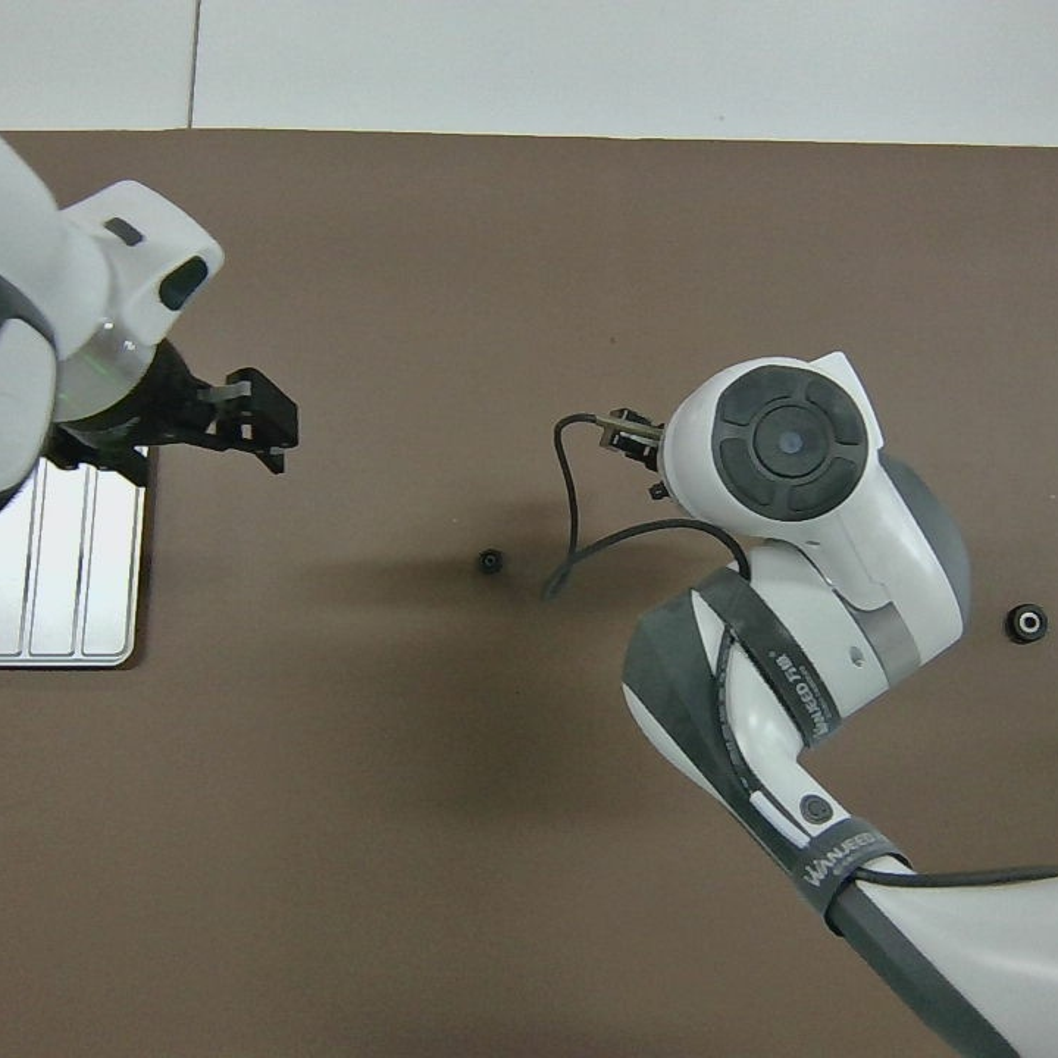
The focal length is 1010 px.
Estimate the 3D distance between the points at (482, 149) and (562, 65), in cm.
11.1
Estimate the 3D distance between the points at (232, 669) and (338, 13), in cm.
61.5
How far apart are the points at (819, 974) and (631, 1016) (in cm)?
15.9
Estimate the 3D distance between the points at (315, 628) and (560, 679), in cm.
21.5
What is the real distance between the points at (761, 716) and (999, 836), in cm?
48.7
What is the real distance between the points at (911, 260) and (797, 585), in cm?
54.6
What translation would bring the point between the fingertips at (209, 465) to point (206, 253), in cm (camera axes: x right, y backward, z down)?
6.4, 16.5, -9.8
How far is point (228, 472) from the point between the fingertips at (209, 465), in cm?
21.0
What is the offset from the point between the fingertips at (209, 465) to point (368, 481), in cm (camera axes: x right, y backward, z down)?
5.9, -20.2, 0.1
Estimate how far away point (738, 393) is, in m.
0.456
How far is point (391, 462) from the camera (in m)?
0.886
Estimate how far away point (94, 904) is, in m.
0.823
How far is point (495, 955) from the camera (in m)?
0.830
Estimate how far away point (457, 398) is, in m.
0.892
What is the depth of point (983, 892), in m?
0.402
